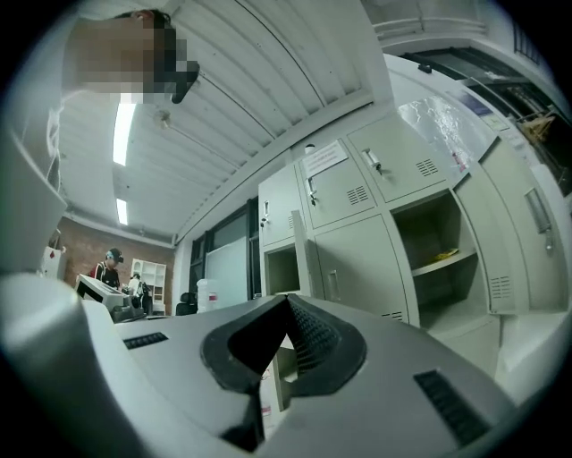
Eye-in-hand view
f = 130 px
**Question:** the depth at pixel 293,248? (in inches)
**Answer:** approx. 25.3 inches

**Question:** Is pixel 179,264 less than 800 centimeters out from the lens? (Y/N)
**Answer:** Y

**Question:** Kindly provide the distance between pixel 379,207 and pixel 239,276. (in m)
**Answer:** approx. 2.019 meters

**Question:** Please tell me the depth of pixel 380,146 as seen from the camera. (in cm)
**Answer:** approx. 45.6 centimeters

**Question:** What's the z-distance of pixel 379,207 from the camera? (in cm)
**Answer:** approx. 41.4 centimeters

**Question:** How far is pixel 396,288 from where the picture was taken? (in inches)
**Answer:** approx. 12.5 inches

